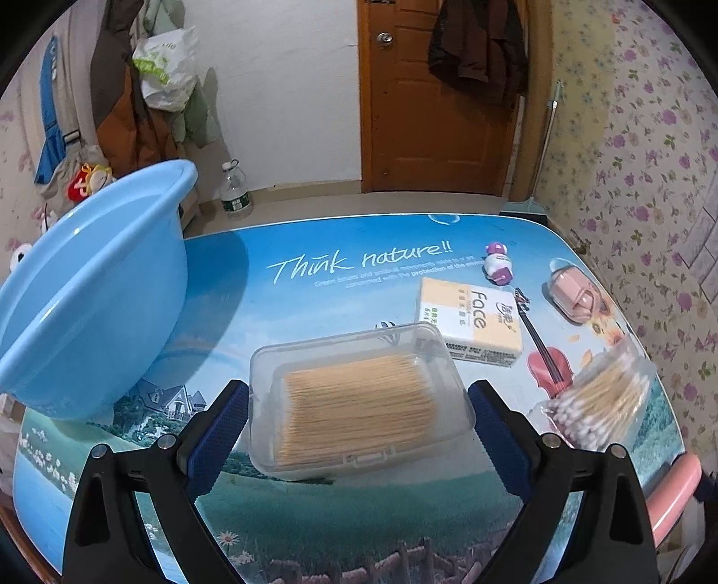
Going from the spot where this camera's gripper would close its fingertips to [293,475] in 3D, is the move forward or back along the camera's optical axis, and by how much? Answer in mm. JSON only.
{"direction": "back", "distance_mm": 27}

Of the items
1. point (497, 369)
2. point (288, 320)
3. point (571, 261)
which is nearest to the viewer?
point (497, 369)

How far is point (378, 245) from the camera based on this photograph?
23.4 cm

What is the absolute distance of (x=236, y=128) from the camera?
1154 mm

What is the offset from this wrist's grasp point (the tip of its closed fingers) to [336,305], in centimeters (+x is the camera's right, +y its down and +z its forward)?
(-1.4, -3.4, 5.5)

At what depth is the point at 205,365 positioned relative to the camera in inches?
6.01

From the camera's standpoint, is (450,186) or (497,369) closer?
(497,369)

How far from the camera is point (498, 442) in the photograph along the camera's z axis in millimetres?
76

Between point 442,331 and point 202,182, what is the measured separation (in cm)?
171.9

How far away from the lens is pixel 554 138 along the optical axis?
38.13 inches

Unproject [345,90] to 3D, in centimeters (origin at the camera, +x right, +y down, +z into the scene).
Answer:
(-6.3, -106.9, 108.0)

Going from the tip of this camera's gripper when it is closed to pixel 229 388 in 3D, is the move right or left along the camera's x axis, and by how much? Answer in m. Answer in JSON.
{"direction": "left", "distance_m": 0.051}

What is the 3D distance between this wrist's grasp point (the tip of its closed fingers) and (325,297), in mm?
76

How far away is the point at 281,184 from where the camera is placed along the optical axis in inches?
57.29

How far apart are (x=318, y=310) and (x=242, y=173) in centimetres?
150.7

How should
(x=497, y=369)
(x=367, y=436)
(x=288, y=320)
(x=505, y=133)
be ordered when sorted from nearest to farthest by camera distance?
(x=367, y=436) → (x=497, y=369) → (x=288, y=320) → (x=505, y=133)

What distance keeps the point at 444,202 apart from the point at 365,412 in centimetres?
155.6

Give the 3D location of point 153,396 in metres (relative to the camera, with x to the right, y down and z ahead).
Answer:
(-0.131, 0.059, 0.134)

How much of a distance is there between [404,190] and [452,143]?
16.34 inches

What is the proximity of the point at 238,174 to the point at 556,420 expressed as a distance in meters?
1.616

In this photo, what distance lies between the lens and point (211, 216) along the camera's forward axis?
4.719ft

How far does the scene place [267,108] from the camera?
1.106 m

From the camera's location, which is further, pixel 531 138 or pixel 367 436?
pixel 531 138

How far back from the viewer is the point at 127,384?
122mm

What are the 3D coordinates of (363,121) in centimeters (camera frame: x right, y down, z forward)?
(3.0, -94.5, 120.3)

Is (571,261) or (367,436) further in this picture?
(571,261)

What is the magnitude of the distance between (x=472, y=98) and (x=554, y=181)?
62.5cm
